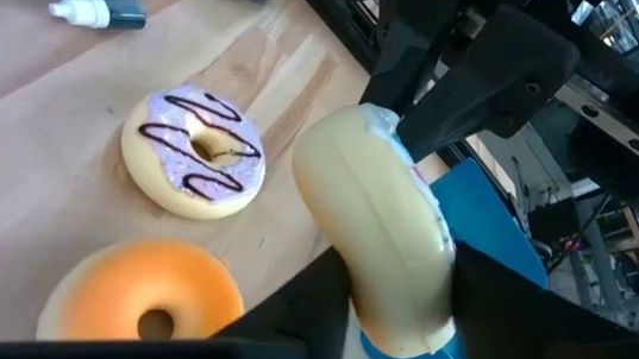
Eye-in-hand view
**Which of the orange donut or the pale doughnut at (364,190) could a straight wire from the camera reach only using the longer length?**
the orange donut

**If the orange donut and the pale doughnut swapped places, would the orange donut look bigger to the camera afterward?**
yes

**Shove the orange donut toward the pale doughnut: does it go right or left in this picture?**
right

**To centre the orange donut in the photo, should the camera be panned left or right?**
left

